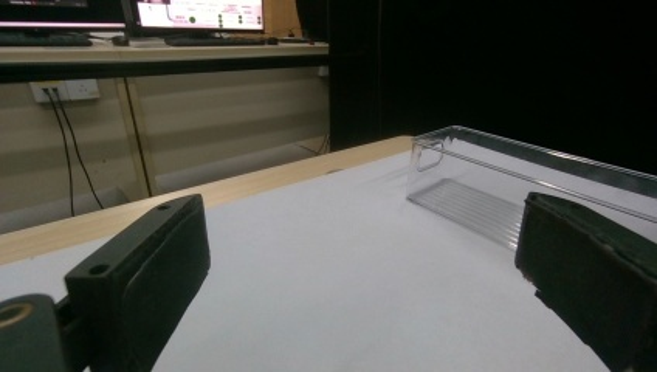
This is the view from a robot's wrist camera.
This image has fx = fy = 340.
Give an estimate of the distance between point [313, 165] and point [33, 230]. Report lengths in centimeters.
It comes to 34.7 cm.
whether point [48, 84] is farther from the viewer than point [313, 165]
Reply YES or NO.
YES
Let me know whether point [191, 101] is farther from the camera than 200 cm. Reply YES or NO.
NO
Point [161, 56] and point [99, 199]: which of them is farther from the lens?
I'd go with point [99, 199].
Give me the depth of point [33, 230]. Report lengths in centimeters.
34.8 cm from the camera.
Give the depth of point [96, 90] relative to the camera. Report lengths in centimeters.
Estimated at 114.8 cm.
